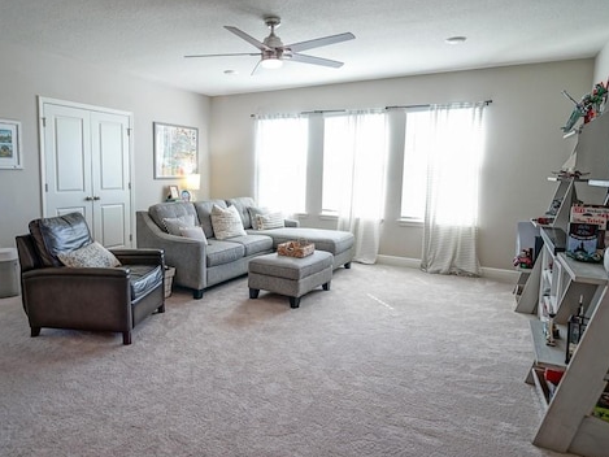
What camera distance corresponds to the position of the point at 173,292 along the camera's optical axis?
4.33m

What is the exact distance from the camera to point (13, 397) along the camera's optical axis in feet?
7.37

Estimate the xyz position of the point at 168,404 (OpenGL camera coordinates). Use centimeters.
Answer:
(-78, -100, -228)

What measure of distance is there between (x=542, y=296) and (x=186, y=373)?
2918mm

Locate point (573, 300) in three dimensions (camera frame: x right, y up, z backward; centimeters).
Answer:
(169, -45, -274)

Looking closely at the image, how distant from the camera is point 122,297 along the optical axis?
2.96 m

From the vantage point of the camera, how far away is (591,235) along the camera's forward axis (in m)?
2.38

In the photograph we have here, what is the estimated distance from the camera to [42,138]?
444 centimetres

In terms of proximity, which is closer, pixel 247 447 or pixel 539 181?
pixel 247 447

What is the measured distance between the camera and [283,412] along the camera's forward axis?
2279 mm

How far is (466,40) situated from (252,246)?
3155 millimetres

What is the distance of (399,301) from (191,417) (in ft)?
8.84

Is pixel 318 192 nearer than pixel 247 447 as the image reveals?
No

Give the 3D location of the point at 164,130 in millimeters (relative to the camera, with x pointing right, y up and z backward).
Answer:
(-2218, 1548, -6143)

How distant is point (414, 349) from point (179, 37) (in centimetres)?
353

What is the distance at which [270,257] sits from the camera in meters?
4.26

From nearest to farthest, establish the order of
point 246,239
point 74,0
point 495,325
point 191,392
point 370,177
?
point 191,392 < point 74,0 < point 495,325 < point 246,239 < point 370,177

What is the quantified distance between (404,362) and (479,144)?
340cm

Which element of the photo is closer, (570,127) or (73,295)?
(73,295)

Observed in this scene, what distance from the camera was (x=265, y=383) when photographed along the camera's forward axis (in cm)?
256

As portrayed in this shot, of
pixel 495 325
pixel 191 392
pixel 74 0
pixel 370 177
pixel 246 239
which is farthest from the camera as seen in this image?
pixel 370 177

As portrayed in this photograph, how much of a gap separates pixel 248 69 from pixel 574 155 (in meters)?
3.68

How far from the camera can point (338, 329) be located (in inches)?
138
